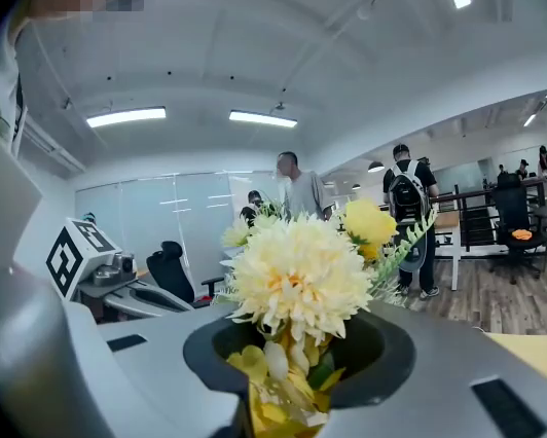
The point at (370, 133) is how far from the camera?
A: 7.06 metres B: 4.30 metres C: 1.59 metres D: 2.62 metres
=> D
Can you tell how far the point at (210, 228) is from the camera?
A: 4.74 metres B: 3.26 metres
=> B
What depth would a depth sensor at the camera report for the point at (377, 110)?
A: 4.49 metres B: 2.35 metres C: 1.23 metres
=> B
